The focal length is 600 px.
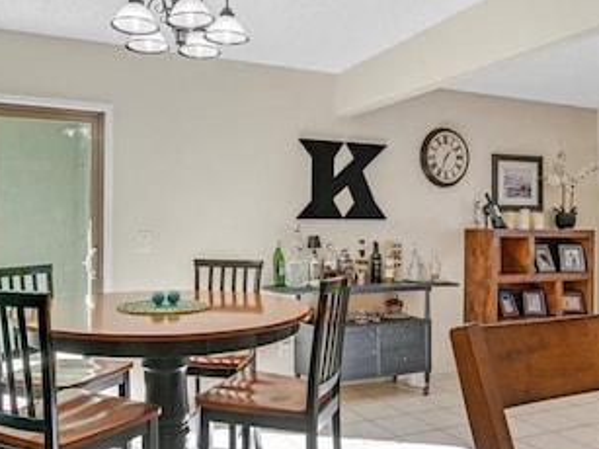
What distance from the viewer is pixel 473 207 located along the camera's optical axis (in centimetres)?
519

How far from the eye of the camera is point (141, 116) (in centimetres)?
389

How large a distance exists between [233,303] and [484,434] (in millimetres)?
2029

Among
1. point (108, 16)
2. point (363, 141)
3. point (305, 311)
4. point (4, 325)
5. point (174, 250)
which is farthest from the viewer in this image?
point (363, 141)

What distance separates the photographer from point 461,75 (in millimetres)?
3417

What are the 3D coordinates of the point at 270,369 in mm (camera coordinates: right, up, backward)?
(-217, -1041, -4294)

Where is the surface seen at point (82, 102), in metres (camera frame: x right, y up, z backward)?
(-1.37, 0.77, -3.72)

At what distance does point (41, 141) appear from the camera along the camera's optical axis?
373 centimetres

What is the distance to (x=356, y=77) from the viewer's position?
172 inches

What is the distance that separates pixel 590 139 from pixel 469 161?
1.51m

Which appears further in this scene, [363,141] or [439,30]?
[363,141]

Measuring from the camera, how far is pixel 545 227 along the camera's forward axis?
212 inches

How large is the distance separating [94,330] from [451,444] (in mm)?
2275

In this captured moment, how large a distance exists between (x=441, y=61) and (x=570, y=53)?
1097mm

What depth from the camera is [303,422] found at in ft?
6.87

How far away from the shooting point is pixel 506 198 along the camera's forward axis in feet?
17.5

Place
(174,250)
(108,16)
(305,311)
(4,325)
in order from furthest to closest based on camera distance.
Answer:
(174,250)
(108,16)
(305,311)
(4,325)

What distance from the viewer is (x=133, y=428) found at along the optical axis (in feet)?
6.52

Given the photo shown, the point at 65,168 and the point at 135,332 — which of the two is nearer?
the point at 135,332

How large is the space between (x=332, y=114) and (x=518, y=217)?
6.29 ft

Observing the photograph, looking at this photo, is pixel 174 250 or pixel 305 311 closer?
pixel 305 311

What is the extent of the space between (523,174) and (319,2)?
3054 millimetres

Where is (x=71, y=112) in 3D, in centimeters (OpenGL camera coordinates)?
(-144, 71, -372)
